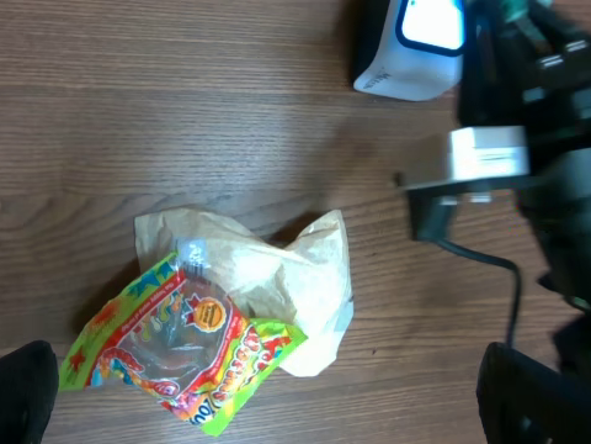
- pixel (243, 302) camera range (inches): 13.2
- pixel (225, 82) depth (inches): 14.0
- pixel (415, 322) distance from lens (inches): 17.0
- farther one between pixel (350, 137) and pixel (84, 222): pixel (350, 137)
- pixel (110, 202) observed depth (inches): 12.9
